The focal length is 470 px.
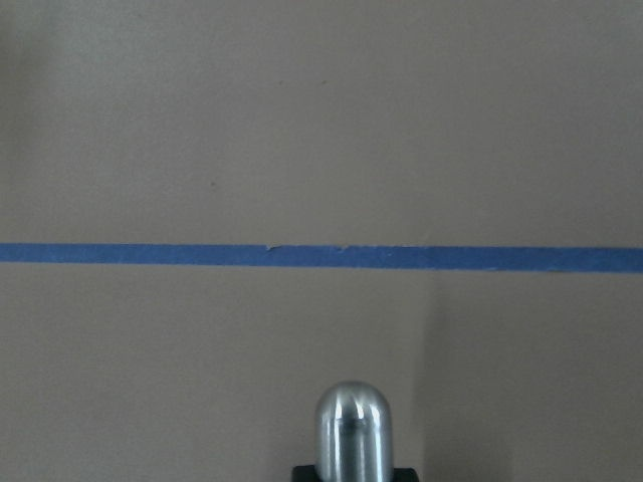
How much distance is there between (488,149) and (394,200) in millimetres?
45

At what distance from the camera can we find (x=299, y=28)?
0.22m

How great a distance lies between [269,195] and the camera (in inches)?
8.51

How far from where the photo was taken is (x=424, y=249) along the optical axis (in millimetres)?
197

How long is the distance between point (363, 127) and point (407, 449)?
0.14 meters

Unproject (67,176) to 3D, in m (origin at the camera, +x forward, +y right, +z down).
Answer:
(0.242, -0.132, -0.035)

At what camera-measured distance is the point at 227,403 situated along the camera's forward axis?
20.7cm

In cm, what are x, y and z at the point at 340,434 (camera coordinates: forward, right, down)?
(14.9, 0.6, 6.1)

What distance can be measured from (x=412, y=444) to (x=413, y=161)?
0.12 m

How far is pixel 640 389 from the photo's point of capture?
173mm

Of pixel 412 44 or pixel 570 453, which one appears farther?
pixel 412 44

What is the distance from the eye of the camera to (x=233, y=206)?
21.9 centimetres

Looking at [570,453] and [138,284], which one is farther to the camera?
[138,284]

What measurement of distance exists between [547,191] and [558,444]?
0.322ft

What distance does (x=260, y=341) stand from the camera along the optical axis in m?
0.21

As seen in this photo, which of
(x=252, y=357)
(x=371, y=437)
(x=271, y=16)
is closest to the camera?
(x=371, y=437)

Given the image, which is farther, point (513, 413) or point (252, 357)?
point (252, 357)

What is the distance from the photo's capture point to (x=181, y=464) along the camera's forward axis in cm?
20.8

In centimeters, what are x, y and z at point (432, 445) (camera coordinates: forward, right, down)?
(18.6, 4.4, 8.0)

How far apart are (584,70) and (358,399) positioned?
0.527 ft

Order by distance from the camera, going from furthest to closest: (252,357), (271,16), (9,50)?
(9,50) > (271,16) > (252,357)

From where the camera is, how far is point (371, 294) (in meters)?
0.20

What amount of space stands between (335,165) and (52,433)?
186 millimetres
